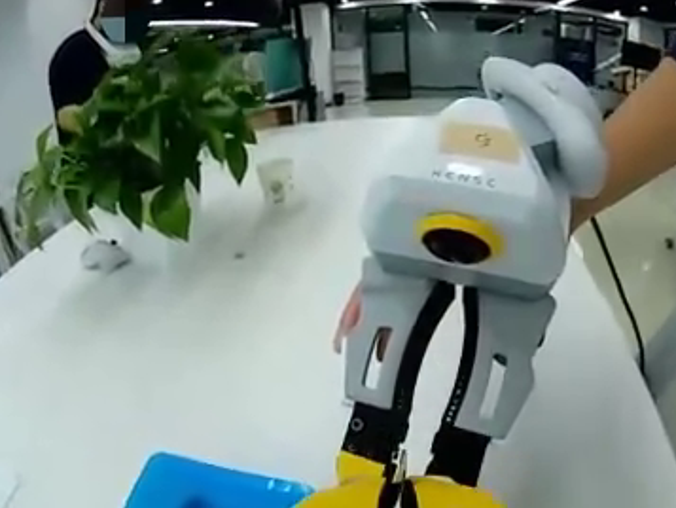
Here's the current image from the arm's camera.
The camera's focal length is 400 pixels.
- does the spot at (464, 108) exceed 20 centimeters in distance from the camera
Yes or no?
- no
- From the camera, how far is the spot at (601, 442) (centimeters)?
- 22.9 centimeters
- Estimate, in the real 3D scene, the distance from the spot at (464, 108) to the spot at (601, 442). (in centimeters)
- 26.8 centimeters
- How far is it from the spot at (534, 124) over to the spot at (652, 50) (centimeters)?
- 527.2 centimeters
- Determine whether the spot at (534, 124) or the spot at (652, 50) is closer to the camera.
- the spot at (534, 124)
- I want to know how far the spot at (239, 215) is from the camera. (in centimeters)
- 75.1 centimeters
- How far is the spot at (332, 82) from where the picture was taken (centimeters)?
- 616.1 centimeters
- Could you estimate how far the spot at (296, 419) is from the camera (centimeters)?
- 30.6 centimeters
